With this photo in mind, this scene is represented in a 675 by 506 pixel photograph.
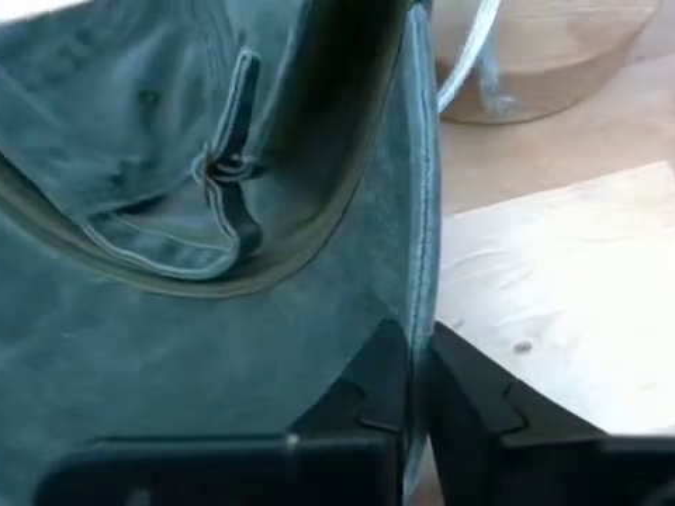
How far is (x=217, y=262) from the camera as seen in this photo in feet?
0.57

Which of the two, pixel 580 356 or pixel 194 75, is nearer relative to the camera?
pixel 580 356

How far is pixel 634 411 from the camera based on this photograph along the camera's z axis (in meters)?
0.15

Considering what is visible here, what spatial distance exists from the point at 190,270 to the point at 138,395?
0.156 feet

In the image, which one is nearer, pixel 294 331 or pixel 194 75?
pixel 294 331

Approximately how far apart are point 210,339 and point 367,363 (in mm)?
102

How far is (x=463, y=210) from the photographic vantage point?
0.18 m

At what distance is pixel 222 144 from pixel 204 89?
0.120ft

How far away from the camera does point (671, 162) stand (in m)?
0.18

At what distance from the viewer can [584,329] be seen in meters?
0.16

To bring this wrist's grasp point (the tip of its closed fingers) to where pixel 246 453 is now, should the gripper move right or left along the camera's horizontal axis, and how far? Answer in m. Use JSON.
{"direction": "left", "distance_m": 0.024}

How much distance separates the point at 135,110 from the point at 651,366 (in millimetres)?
230

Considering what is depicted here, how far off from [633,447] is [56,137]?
0.23 metres

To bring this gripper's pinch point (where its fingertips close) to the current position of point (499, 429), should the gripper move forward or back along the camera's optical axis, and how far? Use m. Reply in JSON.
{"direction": "back", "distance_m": 0.051}

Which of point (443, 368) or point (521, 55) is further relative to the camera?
point (521, 55)

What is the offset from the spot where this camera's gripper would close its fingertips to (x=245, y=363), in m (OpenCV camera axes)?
(-0.049, 0.018, 0.052)

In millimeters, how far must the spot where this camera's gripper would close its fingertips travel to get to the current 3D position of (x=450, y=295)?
62

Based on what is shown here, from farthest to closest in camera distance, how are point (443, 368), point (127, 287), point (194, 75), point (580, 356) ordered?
point (194, 75) → point (127, 287) → point (580, 356) → point (443, 368)

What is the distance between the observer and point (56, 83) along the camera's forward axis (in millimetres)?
211

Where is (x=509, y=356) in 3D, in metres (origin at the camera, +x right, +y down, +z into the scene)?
(0.061, 0.037, 0.157)

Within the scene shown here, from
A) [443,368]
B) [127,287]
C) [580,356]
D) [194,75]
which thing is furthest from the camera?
[194,75]

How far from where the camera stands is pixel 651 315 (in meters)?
0.16

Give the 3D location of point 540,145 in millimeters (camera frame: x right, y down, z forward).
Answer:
(84, -44, 182)

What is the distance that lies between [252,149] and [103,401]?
10.7 cm

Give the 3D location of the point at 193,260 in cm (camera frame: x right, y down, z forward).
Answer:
(-5.4, 0.3, 17.7)

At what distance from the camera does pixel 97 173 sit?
0.20 m

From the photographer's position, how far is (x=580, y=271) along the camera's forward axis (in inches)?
6.49
